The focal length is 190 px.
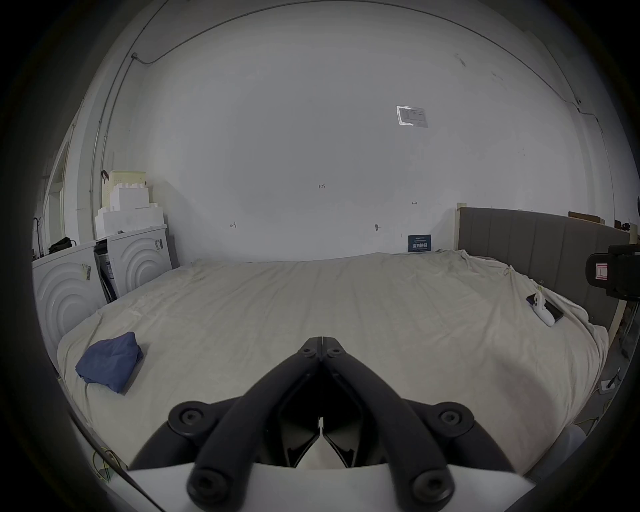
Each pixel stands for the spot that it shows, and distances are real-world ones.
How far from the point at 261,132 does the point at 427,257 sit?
52.27 inches

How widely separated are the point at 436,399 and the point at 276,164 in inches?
52.10

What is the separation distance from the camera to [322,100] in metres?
0.984

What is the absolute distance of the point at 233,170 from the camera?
113.6cm

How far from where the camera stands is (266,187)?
1157 millimetres

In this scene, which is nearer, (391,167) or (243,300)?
(243,300)

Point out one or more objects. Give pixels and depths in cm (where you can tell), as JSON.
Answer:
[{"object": "dark blue shirt", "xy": [108, 362]}, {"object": "beige bed sheet", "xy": [311, 304], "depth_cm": 59.2}]

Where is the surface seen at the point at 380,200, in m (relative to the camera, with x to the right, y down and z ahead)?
(0.384, -0.357, 1.135)

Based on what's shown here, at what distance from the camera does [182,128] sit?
1056 millimetres

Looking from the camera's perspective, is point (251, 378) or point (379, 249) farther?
point (379, 249)

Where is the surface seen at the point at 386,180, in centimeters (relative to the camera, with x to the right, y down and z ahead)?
(41.8, -48.9, 110.0)

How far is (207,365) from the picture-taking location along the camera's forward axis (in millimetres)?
319

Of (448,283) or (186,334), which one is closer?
(186,334)

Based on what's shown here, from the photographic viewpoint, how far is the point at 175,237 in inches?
50.64

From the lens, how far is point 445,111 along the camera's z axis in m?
0.918

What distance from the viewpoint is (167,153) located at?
111.3cm

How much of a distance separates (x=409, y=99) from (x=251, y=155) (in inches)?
46.61

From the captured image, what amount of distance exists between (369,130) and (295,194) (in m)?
0.653
